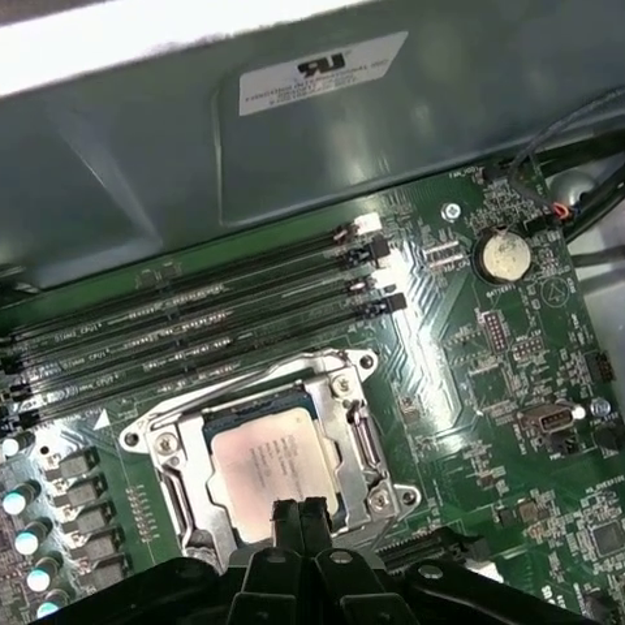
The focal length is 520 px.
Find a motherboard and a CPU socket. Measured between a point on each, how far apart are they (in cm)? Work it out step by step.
Motherboard: at (383, 354), depth ≈ 20.4 cm
CPU socket: at (285, 430), depth ≈ 19.1 cm
Difference in the image plane ≈ 4.7 cm
Depth difference = 20.4 - 19.1 = 1.3 cm
Total distance = √(difference in the image plane² + depth difference²) = √(4.7² + 1.3²) = 4.9 cm
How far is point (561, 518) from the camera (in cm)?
20.7
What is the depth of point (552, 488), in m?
0.207
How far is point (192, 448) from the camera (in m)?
0.189
